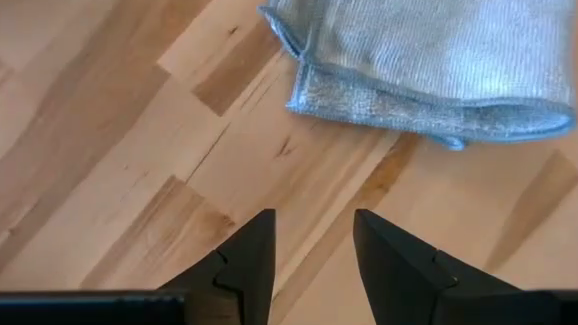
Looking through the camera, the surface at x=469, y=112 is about 18.1 cm away.
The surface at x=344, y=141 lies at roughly 19.1 cm from the camera.
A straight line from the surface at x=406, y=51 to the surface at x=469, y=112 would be 4.9 cm long.
